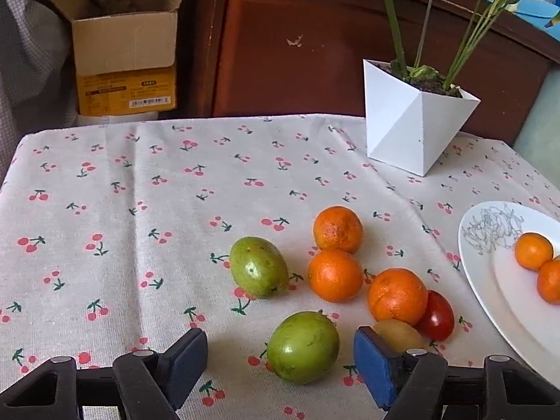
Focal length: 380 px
So which one is bigger in real life, the red cherry tomato at [436, 325] or the green fruit at [303, 348]? -> green fruit
Give the horizontal direction the potted plant has to move in to be centred in the image. -> left
With the potted plant as the goal, is the required motion of the green fruit at [303, 348] to the left or to the right in the image? -> right
